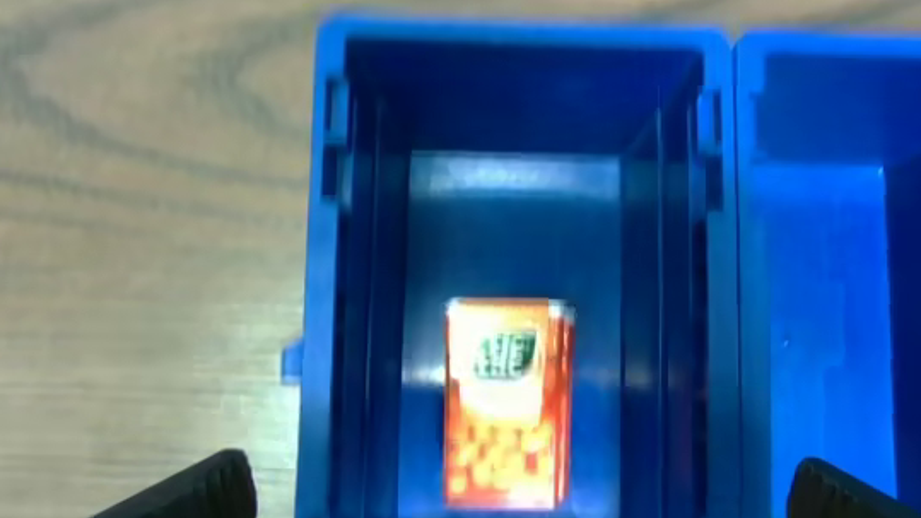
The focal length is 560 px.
(1) What's the orange candy box's width?
Solution: Something like 1.4 in.
(2) What is the maximum extent of the orange candy box?
Solution: My estimate is 2.4 in.
